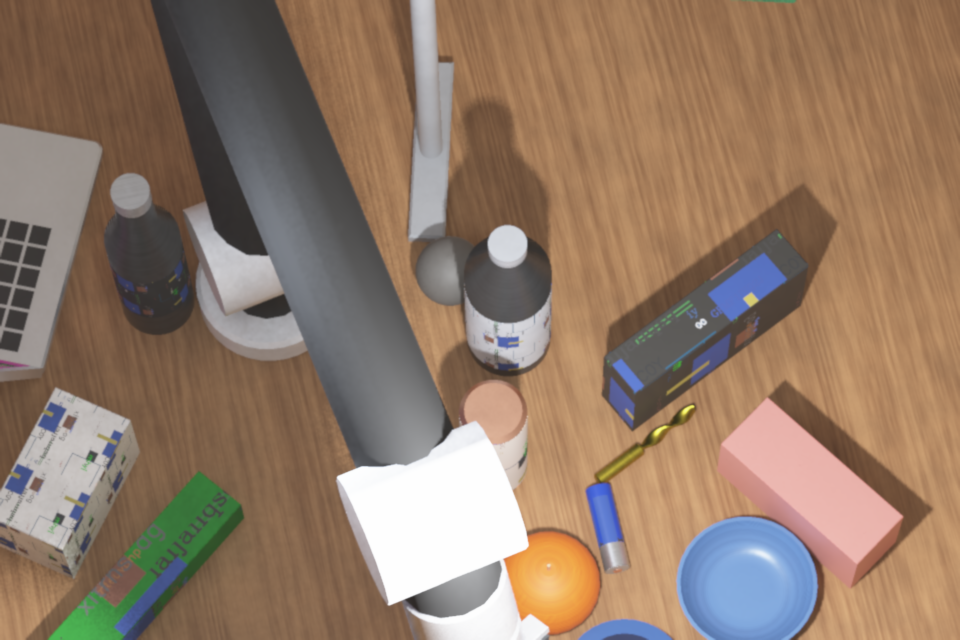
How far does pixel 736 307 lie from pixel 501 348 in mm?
190

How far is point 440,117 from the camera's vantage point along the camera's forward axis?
3000 millimetres

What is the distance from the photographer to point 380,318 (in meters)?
2.417

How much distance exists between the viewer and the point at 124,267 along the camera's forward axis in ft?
9.486

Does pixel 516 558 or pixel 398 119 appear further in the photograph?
pixel 398 119

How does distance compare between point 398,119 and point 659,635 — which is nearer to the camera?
point 659,635

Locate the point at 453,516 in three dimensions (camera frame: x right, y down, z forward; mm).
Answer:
(-17, 126, 2374)

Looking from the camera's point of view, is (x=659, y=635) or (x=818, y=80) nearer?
(x=659, y=635)

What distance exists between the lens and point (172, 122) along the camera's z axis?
3.089 meters

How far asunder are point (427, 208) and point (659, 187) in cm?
19.4

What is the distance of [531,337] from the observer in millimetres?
2935

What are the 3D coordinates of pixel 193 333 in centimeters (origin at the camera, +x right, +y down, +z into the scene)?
(-23.4, 1.1, 302.1)

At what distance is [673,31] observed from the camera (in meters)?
3.114

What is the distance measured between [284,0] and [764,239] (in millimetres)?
480

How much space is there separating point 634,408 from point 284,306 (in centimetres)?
29.4

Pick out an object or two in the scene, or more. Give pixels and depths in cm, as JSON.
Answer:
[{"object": "bottle", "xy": [147, 259], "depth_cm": 288.1}, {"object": "battery", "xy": [607, 528], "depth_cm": 293.6}]

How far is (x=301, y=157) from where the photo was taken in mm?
2440

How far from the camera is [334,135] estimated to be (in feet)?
10.115
